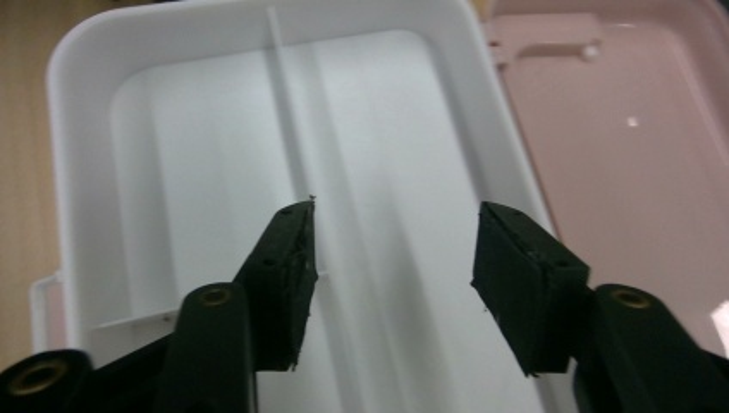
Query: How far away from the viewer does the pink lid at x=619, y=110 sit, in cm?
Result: 21 cm.
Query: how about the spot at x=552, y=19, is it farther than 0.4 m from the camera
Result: Nope.
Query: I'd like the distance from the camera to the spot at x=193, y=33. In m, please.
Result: 0.15 m.
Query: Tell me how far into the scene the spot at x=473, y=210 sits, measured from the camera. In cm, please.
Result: 16 cm.
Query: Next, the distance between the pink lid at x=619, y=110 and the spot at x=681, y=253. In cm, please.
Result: 8 cm.
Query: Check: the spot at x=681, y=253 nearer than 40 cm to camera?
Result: Yep.
